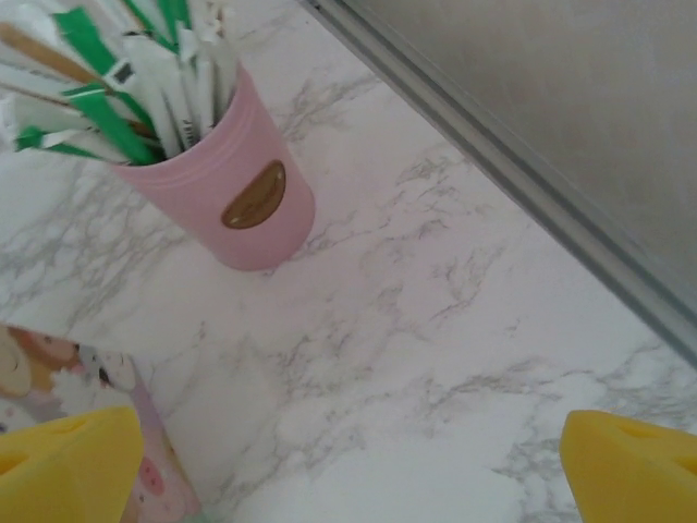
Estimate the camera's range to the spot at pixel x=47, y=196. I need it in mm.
455 millimetres

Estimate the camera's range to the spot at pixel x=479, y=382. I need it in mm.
302 millimetres

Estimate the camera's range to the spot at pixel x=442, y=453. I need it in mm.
290 millimetres

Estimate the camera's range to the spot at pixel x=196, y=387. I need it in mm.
343 millimetres

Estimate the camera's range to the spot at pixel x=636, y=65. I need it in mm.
261 millimetres

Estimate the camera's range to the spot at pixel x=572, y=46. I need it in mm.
292 millimetres

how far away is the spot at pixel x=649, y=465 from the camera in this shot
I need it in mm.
67 millimetres

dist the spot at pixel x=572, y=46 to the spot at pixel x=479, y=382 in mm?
242 millimetres

